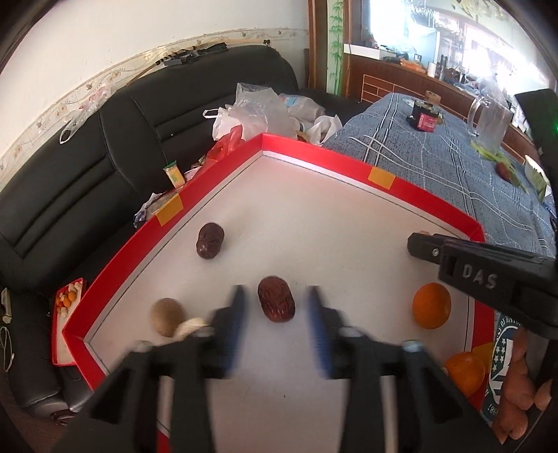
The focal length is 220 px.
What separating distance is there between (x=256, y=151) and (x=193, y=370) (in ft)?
0.69

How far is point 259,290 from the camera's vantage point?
119 mm

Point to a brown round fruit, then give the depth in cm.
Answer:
(167, 315), 10.0 cm

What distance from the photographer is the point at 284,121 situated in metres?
0.62

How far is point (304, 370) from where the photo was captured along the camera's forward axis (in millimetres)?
102

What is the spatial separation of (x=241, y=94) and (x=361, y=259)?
639 millimetres

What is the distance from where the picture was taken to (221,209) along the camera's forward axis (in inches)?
6.83

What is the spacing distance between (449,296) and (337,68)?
147.7 centimetres

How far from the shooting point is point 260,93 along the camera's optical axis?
22.68 inches

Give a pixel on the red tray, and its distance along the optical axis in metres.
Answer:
(349, 164), 0.190 metres

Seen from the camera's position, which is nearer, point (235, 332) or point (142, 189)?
point (235, 332)

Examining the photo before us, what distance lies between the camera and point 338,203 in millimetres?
184

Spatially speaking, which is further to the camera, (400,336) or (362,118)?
(362,118)

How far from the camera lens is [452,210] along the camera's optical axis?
15.6 centimetres

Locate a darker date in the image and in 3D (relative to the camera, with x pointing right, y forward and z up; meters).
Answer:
(210, 240), at (-0.044, 0.139, -0.003)

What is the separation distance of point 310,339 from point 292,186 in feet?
0.44

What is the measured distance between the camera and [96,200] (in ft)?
1.88

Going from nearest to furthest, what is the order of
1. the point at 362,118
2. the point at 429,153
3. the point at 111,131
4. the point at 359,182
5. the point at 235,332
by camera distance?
the point at 235,332, the point at 359,182, the point at 429,153, the point at 362,118, the point at 111,131

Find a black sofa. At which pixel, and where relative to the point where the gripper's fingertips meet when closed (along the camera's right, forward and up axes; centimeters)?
(105, 157), offset (-63.1, 43.2, 32.4)

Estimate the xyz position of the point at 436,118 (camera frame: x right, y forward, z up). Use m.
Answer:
(0.315, 0.290, 0.232)

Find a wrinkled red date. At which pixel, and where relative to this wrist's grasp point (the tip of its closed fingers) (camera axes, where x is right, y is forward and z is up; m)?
[276, 304], offset (0.000, -0.019, -0.002)

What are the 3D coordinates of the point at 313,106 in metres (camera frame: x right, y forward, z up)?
(0.159, 0.811, 0.565)

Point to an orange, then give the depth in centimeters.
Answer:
(431, 305), 10.2 centimeters
